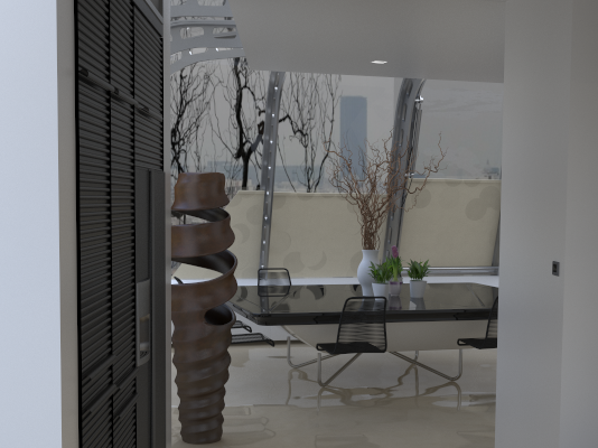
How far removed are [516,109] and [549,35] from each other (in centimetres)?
77

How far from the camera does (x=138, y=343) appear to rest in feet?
15.6

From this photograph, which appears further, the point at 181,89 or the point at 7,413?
the point at 181,89

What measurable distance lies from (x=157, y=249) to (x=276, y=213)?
20.1 ft

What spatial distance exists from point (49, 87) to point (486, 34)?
4.86 metres

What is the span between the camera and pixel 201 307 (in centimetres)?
655

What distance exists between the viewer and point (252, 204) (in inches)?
449

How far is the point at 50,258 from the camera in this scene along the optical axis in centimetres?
323

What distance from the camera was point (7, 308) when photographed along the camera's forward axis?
10.6 feet

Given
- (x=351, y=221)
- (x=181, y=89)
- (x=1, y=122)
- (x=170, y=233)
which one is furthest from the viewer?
(x=351, y=221)

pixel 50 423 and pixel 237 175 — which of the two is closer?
pixel 50 423

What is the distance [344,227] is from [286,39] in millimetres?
4193

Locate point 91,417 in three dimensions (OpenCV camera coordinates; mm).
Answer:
(-776, 724, 3725)

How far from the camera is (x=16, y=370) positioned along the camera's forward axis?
3.24 meters

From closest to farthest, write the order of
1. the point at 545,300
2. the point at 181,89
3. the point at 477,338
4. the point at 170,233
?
the point at 545,300 < the point at 170,233 < the point at 477,338 < the point at 181,89

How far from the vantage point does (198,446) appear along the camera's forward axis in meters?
6.61

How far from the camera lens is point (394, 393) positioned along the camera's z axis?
8.44 m

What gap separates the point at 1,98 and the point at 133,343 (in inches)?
68.6

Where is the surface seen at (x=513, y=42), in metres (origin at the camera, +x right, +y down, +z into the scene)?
(1.30, -1.10, 6.02)

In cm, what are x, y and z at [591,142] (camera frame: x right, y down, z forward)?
(142, -39, 479)

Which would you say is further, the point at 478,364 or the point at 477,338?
the point at 478,364

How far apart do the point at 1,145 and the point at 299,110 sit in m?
8.15

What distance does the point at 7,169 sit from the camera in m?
3.23
